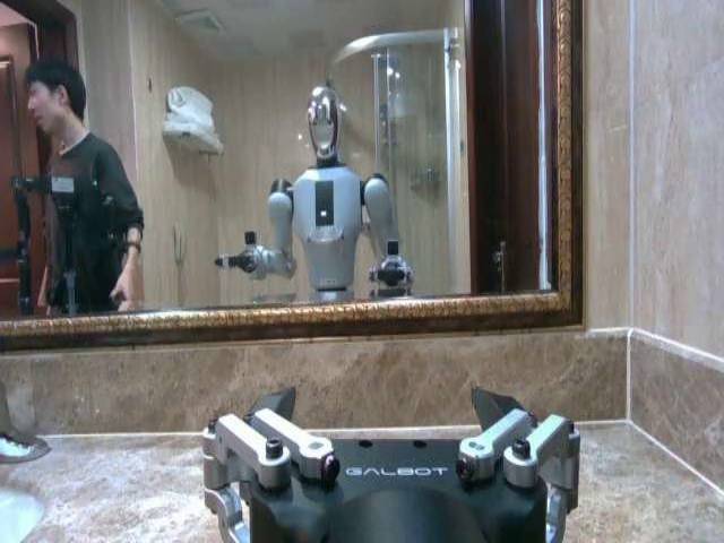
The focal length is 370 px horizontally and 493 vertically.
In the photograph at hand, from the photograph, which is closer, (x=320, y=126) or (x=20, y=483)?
(x=20, y=483)

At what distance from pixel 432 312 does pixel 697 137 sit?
1.380ft

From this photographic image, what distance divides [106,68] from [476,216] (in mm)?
2237

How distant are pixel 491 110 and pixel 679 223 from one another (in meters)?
1.335

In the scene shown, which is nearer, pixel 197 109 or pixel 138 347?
pixel 138 347

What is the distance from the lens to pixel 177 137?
100.10 inches

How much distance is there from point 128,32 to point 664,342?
2.734 m

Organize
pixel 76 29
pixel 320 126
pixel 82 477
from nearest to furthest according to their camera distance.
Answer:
1. pixel 82 477
2. pixel 320 126
3. pixel 76 29

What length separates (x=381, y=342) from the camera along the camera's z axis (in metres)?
0.671

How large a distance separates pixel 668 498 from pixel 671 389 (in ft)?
0.467

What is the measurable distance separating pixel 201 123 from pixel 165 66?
348 mm

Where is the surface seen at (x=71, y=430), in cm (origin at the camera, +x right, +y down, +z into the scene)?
(-57.2, 22.2, 71.9)

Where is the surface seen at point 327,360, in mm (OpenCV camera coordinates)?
(-67, 111, 678)

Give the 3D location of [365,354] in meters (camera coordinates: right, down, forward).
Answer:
(0.004, 0.103, 0.674)

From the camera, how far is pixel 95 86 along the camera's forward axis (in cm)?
217.9

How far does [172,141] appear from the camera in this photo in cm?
255.0

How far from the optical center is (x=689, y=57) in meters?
0.519

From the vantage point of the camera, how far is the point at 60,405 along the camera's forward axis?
71.9 centimetres

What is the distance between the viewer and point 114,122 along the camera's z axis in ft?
7.190

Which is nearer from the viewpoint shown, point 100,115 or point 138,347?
point 138,347

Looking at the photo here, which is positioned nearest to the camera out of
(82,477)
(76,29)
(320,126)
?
(82,477)

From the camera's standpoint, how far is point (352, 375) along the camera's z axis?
67.7 centimetres

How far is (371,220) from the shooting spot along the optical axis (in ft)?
5.107
